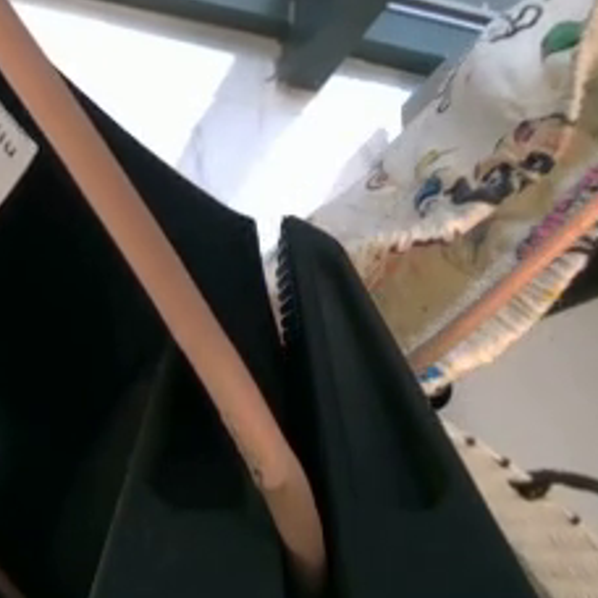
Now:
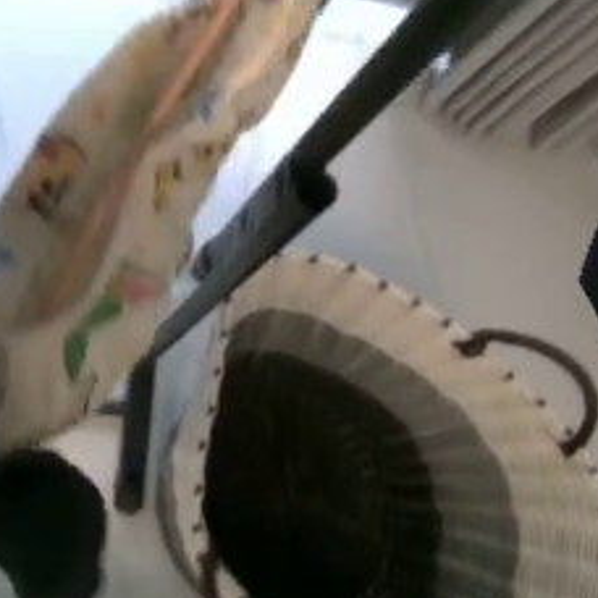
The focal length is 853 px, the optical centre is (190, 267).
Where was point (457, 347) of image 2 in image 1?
[516, 488]
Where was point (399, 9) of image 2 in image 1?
[394, 90]
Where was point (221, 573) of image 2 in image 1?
out of view
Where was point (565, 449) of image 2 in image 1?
out of view
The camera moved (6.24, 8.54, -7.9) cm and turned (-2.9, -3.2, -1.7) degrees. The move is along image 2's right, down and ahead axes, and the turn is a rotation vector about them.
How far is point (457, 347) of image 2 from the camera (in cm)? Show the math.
In image 1: (516, 488)
Lens distortion: small
Corrected for the turn = (516, 488) rotated by (2.9, 3.2, 1.7) degrees = (561, 457)
Parallax in y = 457 - 347 = 110 px
Pixels from centre = 457 - 267 = 190 px
Depth = (focal length * move down - pixels from centre * move ahead) / parallax = (853 * 8.54 - 190 * (-7.9)) / 110 = (7284.62 - (-1501)) / 110 = 8785.62 / 110 = 79.9 cm
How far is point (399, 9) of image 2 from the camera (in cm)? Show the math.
In image 1: (394, 90)
Lens distortion: small
Corrected for the turn = (394, 90) rotated by (2.9, 3.2, 1.7) degrees = (454, 48)
Parallax in x = 454 - 399 = 55 px
Pixels from centre = 454 - 190 = 264 px
Depth = (focal length * move right - pixels from centre * move ahead) / parallax = (853 * 6.24 - 264 * (-7.9)) / 55 = (5322.72 - (-2085.6)) / 55 = 7408.32 / 55 = 134.7 cm
